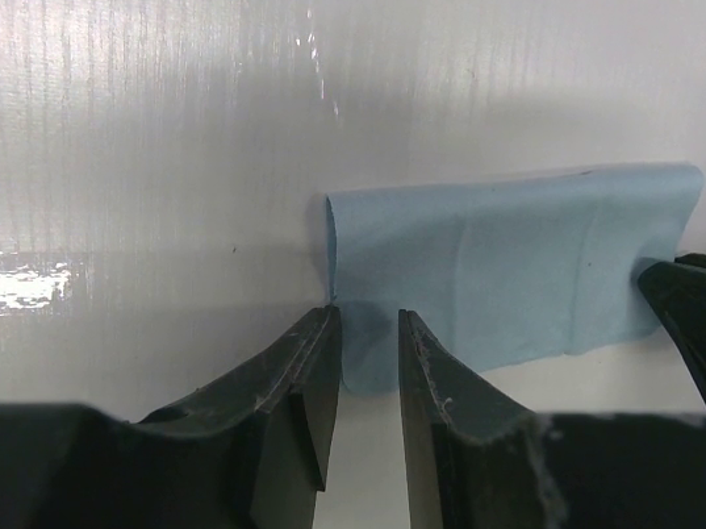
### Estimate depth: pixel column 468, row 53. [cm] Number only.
14.5

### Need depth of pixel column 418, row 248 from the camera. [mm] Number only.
154

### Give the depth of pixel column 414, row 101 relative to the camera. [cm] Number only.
14.4

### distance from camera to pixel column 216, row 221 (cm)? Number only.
13.7

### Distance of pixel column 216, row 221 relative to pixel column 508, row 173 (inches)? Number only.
3.5

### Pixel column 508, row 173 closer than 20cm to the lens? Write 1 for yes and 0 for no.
1

